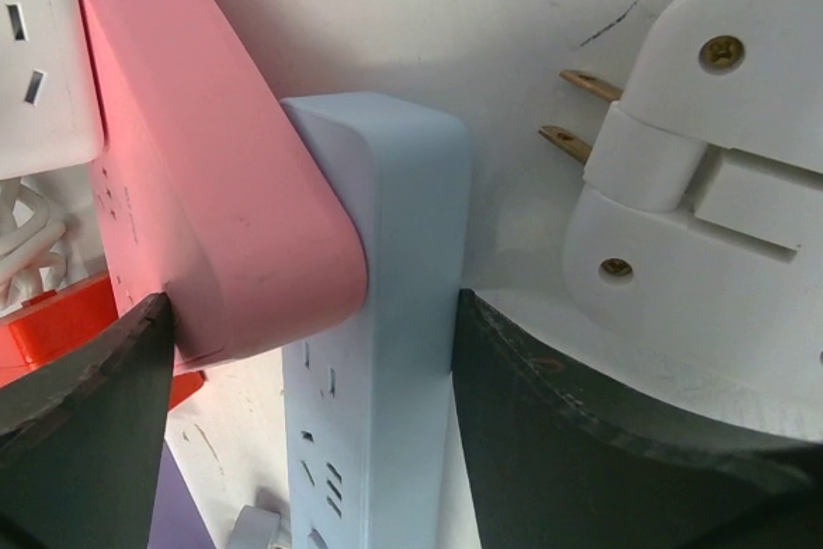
Distance from the claw tips to the white two-prong plug at (738,172) is estimated at 9.1 centimeters.
The fingertips would come level with the pink socket at (205,143) after a forward move of 1.1 centimeters.
Lining my fingers up with the light-blue power strip at (379,313) takes a sideways move of 1.3 centimeters to the right.
